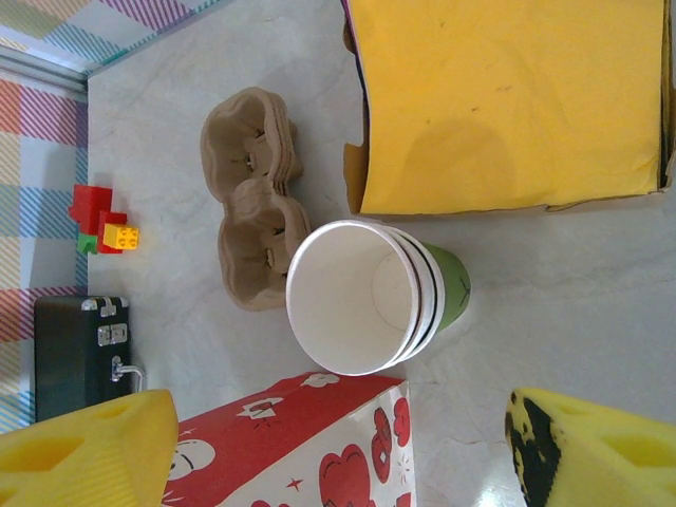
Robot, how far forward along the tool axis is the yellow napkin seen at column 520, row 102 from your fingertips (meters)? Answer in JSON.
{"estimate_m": 0.231}
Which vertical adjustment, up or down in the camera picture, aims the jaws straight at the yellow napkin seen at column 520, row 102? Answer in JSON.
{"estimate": "up"}
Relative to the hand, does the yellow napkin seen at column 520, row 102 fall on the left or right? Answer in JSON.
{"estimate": "right"}
